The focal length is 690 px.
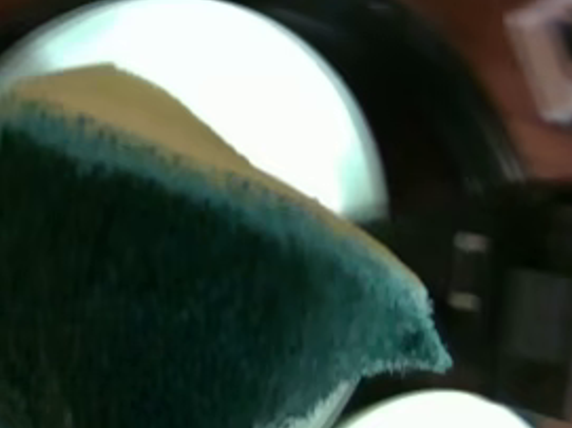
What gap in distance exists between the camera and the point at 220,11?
0.252 meters

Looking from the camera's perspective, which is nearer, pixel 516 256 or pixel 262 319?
pixel 262 319

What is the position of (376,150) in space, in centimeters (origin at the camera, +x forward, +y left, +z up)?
(32.0, -3.8, 2.8)

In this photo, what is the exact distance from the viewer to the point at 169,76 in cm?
24.5

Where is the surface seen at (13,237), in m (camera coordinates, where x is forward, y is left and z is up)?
(0.079, 0.033, -0.003)

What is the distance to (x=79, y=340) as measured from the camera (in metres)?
0.077

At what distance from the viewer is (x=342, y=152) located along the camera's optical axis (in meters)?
0.296

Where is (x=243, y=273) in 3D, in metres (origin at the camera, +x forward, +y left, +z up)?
(0.076, 0.005, -0.007)

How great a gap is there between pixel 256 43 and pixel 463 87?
119 mm

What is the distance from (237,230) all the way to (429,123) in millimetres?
278

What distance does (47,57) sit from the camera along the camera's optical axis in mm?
212

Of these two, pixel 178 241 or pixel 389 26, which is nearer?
pixel 178 241

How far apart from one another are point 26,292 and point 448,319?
18.5 centimetres

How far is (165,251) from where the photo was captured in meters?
0.075

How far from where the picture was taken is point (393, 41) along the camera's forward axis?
0.314 m

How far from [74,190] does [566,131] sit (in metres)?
0.388

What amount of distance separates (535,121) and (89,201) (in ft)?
1.184

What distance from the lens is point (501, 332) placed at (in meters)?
0.228

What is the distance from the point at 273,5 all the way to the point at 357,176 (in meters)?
0.079

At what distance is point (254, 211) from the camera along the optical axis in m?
0.076

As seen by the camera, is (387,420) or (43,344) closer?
(43,344)

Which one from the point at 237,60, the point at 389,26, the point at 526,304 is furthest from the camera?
the point at 389,26

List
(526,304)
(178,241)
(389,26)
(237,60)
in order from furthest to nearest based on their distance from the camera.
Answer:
1. (389,26)
2. (237,60)
3. (526,304)
4. (178,241)
